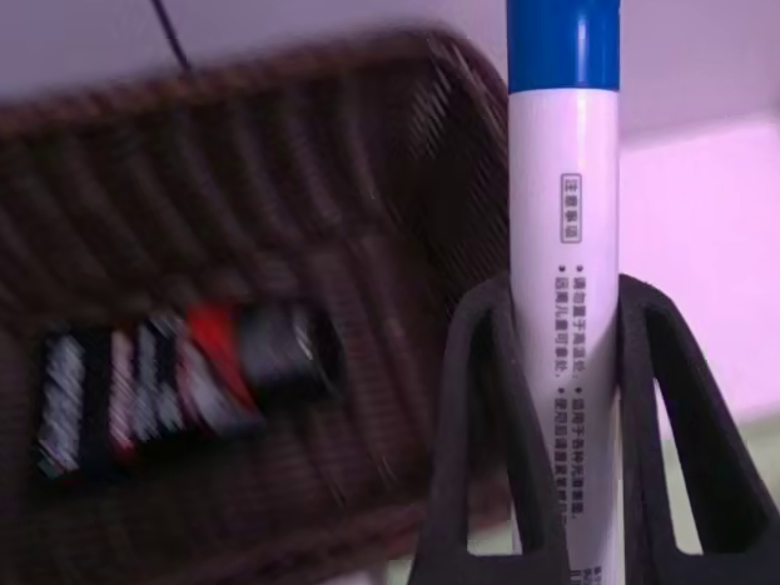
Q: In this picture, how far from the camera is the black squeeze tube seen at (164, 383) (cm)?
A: From the viewpoint of this photo, the black squeeze tube seen at (164, 383) is 31 cm away.
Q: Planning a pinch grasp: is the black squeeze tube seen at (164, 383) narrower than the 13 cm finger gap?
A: yes
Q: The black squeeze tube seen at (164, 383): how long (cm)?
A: The maximum extent of the black squeeze tube seen at (164, 383) is roughly 13 cm.
